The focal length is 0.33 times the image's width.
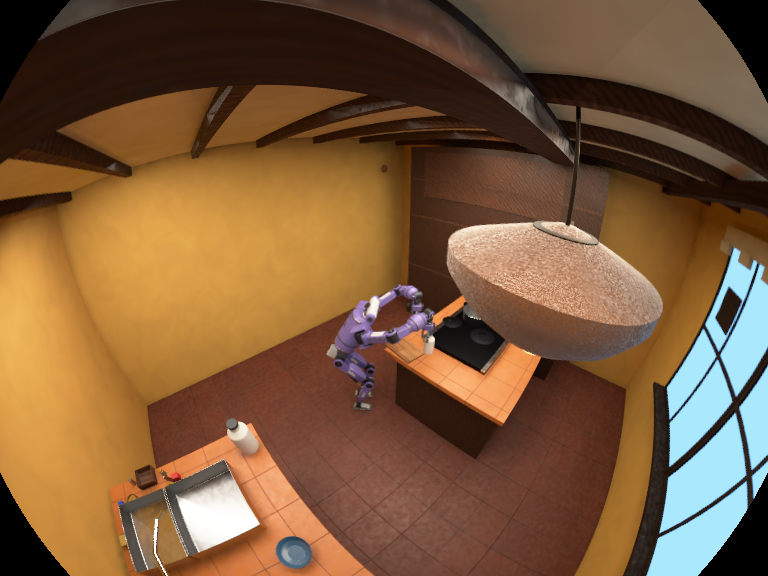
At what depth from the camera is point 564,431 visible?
218.5 centimetres

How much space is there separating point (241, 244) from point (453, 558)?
4008 mm

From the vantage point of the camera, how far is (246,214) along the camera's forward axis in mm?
2772

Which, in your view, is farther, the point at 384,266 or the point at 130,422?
the point at 384,266

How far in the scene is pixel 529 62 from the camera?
0.51 metres

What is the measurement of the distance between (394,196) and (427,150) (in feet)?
4.59

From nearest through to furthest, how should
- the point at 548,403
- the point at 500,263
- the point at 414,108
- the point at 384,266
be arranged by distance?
the point at 500,263 < the point at 414,108 < the point at 548,403 < the point at 384,266

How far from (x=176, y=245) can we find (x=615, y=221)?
524.4cm

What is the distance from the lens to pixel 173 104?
0.63 metres

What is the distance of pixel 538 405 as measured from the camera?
2.60 meters

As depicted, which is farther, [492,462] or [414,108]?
[492,462]

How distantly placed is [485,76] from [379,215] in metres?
4.12

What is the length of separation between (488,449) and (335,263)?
3388mm

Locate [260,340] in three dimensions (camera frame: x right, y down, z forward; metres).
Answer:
(-1.854, 0.788, 3.496)

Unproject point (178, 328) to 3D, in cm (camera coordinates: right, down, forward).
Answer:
(-261.7, 51.6, 251.0)

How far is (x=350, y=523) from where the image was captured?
1.56m

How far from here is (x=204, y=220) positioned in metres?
2.41

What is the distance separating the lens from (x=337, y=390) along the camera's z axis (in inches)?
118.28

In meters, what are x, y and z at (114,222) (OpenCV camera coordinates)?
(-2.877, -0.699, 1.581)

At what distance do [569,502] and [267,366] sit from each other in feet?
13.48

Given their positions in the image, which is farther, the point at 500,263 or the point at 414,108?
the point at 414,108

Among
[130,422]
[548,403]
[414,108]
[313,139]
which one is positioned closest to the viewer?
[414,108]

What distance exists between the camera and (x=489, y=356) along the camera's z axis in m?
2.19
